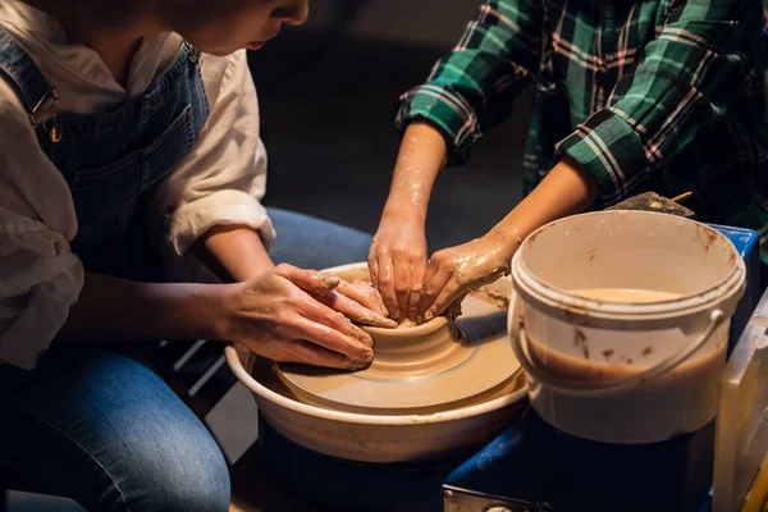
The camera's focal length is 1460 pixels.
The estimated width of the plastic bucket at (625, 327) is 0.7ft.
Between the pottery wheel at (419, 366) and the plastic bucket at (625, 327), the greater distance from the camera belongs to the pottery wheel.
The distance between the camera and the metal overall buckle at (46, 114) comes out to 5.1ft.
